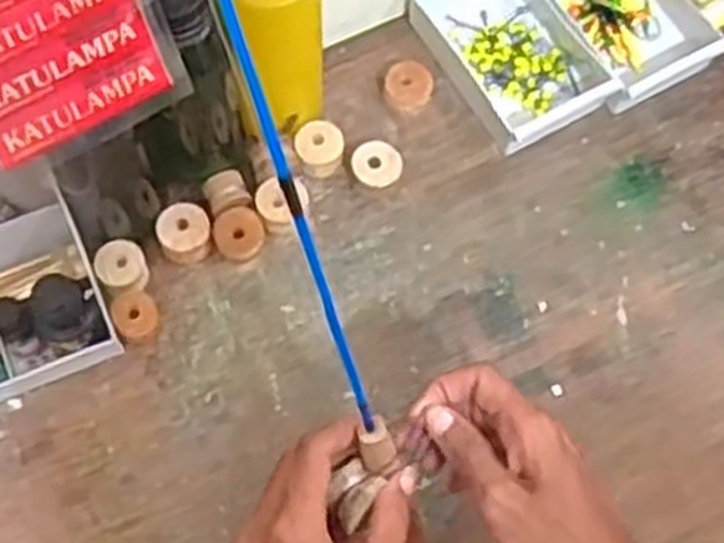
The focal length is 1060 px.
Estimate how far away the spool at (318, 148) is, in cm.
72.7
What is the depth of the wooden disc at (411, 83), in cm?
75.0
